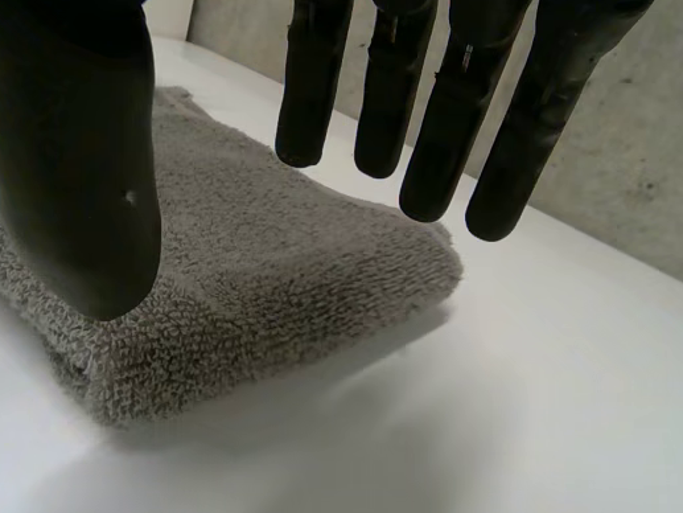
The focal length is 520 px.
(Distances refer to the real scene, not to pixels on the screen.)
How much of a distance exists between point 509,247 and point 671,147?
264mm

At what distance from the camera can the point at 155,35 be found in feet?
2.87

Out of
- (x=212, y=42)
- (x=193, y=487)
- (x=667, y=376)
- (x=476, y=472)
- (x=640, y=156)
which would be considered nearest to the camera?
(x=193, y=487)

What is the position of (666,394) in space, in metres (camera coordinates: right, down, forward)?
(0.180, 0.077, 0.293)

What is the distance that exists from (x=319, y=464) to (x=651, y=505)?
0.14 meters

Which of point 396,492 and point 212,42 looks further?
point 212,42

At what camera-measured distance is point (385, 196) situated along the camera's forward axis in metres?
0.46

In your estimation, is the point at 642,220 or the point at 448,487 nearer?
the point at 448,487

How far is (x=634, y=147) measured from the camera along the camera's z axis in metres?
0.59

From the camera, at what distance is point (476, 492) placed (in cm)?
17.6

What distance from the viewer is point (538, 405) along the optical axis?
23.7cm

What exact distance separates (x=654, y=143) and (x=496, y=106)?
0.18 meters

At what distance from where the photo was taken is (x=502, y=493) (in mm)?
180

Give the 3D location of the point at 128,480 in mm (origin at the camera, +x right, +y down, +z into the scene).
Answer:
(-56, 59, 132)

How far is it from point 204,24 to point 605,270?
775 millimetres

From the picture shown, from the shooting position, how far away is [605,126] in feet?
1.98

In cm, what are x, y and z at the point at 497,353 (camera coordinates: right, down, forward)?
(7.9, 5.0, 26.8)

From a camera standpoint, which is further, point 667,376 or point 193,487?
point 667,376

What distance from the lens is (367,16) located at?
2.440 feet

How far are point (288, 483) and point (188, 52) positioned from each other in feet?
2.64

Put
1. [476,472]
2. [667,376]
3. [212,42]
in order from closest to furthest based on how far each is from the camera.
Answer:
[476,472]
[667,376]
[212,42]

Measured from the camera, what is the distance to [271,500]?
141 millimetres

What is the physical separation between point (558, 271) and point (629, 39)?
12.17 inches
